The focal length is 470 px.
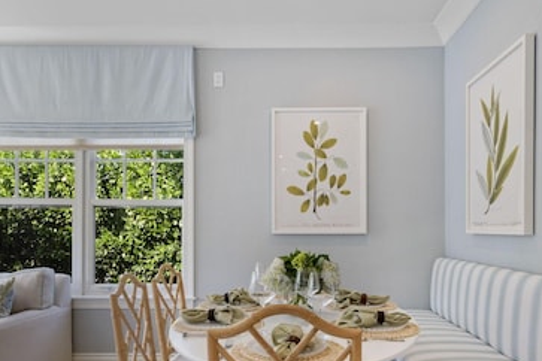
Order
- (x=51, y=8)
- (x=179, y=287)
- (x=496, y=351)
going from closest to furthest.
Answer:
(x=496, y=351)
(x=179, y=287)
(x=51, y=8)

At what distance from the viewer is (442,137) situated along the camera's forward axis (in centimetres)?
373

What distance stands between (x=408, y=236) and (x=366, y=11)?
172cm

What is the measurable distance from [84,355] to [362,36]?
3.39 meters

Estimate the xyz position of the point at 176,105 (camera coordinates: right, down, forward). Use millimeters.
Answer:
(-735, -581, 3857)

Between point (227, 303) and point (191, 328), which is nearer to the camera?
point (191, 328)

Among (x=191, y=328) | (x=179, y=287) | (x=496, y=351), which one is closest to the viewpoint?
(x=191, y=328)

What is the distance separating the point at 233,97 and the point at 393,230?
1.66 m

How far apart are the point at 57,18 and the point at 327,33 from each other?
2049mm

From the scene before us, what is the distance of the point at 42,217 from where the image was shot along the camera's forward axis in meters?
4.11

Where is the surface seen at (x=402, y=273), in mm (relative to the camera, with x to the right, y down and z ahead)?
(1051, 746, 3631)

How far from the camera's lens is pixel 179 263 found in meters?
3.99

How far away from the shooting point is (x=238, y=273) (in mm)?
3745

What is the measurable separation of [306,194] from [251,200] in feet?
1.47

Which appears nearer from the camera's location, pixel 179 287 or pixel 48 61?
pixel 179 287

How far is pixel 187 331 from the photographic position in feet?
5.91

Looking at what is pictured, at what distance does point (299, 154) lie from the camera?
3753mm

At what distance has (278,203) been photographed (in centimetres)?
373

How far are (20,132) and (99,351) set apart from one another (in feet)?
6.14

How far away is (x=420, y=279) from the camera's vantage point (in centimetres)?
362

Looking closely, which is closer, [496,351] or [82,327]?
[496,351]

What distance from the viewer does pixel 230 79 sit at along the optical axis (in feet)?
12.8

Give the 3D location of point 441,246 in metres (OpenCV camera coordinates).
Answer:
(1.36, 0.53, 3.64)
